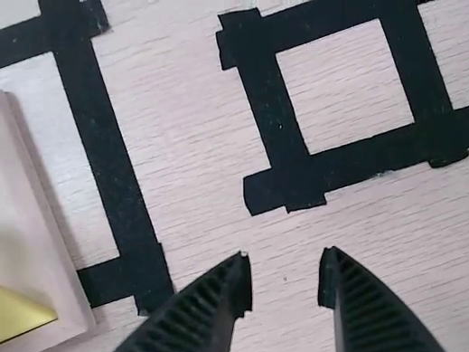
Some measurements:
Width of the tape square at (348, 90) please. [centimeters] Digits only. 5.0
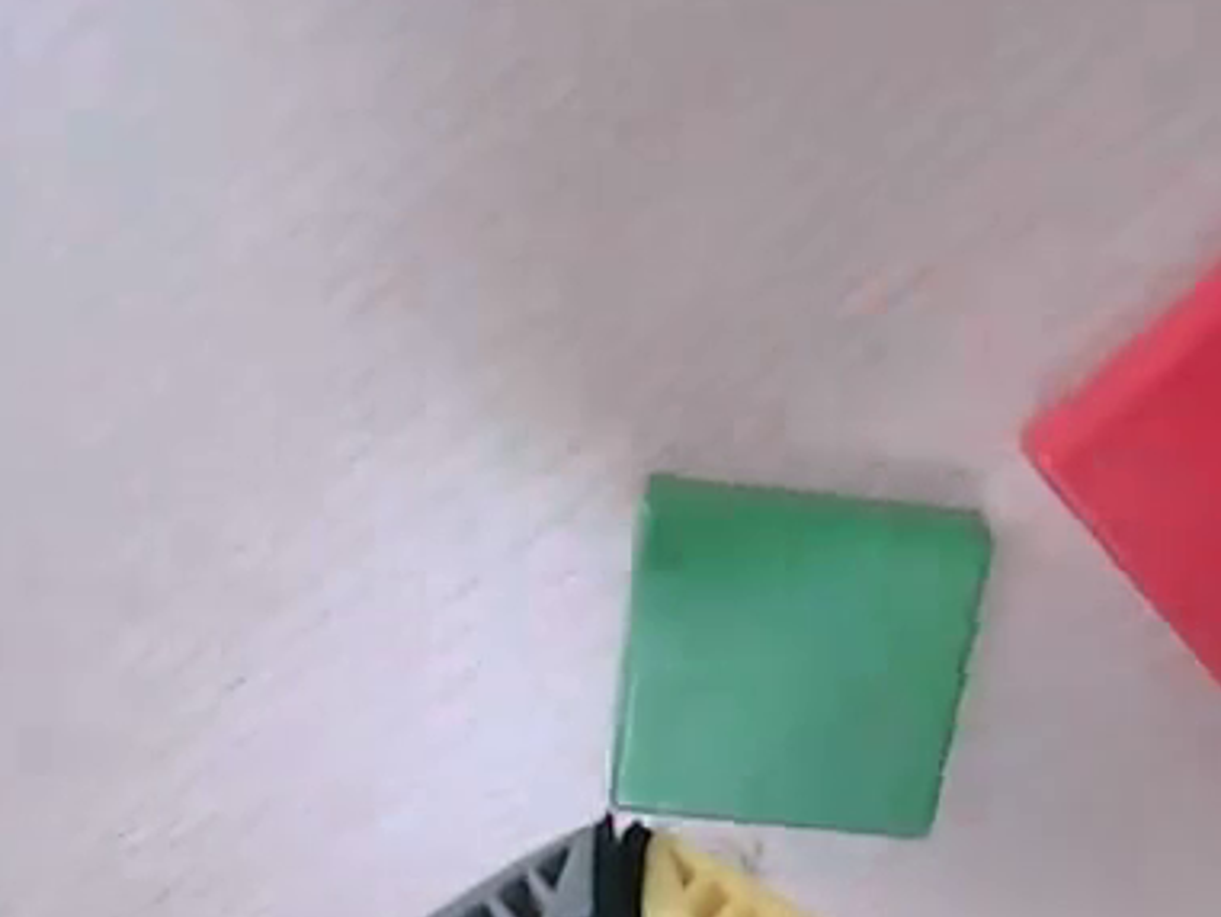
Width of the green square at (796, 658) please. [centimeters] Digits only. 3.5
